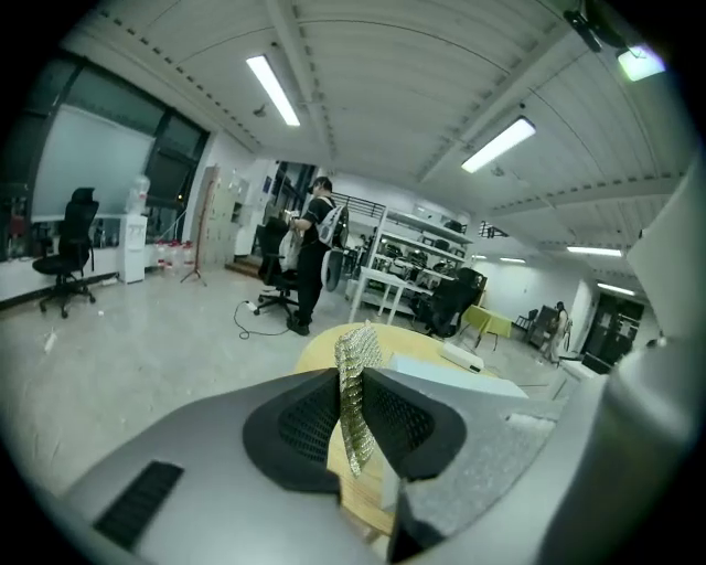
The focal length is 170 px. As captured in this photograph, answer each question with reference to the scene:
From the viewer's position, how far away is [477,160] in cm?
149.9

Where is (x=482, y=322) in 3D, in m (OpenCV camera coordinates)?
(2.310, 0.658, 2.481)

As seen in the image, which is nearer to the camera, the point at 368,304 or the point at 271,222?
the point at 271,222

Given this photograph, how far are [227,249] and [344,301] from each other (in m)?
2.581

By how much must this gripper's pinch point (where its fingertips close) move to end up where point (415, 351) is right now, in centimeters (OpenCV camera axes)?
(18.6, 14.8, 36.3)

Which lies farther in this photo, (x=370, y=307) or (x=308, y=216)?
(x=370, y=307)

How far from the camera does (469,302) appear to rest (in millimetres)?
1709

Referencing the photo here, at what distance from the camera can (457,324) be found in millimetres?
1798

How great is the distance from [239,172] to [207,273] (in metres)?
2.311

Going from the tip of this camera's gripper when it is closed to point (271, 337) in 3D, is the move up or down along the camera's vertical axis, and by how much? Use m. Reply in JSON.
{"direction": "down", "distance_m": 0.444}

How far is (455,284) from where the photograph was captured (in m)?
1.687

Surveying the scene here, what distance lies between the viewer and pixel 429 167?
244.3cm

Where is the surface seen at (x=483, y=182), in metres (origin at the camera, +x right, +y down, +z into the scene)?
(2.386, -1.862, 2.277)

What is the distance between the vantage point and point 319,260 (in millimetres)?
1541

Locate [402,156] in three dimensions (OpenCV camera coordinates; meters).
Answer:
(0.906, -2.326, 2.502)

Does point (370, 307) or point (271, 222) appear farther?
point (370, 307)

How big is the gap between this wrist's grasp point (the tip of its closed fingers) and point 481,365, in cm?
51.0

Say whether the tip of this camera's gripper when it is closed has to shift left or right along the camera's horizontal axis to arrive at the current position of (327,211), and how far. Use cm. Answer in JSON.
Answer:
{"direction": "left", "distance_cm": 23.3}

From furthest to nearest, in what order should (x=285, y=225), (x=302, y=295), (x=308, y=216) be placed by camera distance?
(x=285, y=225) → (x=302, y=295) → (x=308, y=216)

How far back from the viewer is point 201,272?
2337mm

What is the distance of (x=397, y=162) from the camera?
2771 millimetres

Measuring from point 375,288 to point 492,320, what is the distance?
238.5cm

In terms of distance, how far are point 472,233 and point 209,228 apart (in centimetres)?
521.8

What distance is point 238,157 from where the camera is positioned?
263.3 centimetres

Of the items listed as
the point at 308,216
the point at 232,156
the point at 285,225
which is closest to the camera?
the point at 308,216

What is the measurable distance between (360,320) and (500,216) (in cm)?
375.5

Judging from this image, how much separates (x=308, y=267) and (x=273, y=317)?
2.588ft
